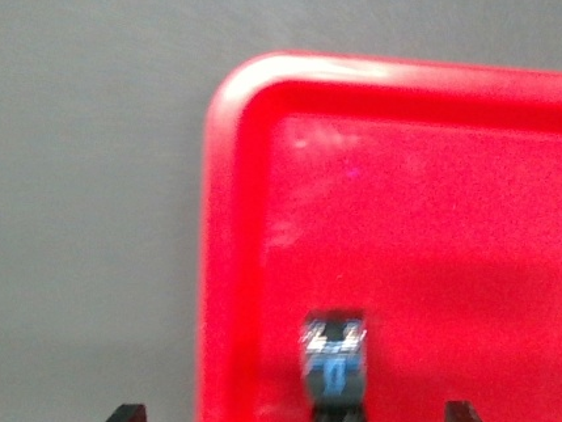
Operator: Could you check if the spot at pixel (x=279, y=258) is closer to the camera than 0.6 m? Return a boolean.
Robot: True
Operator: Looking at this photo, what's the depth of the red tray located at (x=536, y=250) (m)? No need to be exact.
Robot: 0.24 m from the camera.
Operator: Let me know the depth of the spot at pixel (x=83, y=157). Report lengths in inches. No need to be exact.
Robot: About 11 in from the camera.
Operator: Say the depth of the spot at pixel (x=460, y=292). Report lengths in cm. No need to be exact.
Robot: Looks like 25 cm.
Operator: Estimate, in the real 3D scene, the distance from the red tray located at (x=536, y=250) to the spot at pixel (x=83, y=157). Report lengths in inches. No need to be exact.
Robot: Roughly 9 in.
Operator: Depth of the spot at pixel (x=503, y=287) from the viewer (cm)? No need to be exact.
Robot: Around 25 cm.
